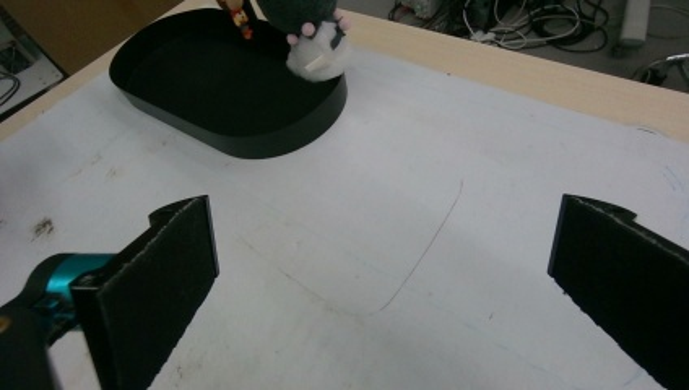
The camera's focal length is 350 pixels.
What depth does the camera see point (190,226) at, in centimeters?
roughly 8.0 centimeters
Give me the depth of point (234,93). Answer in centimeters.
roughly 37.6 centimeters
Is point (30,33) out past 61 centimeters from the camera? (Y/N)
Y
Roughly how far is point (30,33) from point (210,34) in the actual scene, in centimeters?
roughly 144.6 centimeters
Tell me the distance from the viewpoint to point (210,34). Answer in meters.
roughly 0.455 meters
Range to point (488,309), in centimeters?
roughly 21.3 centimeters
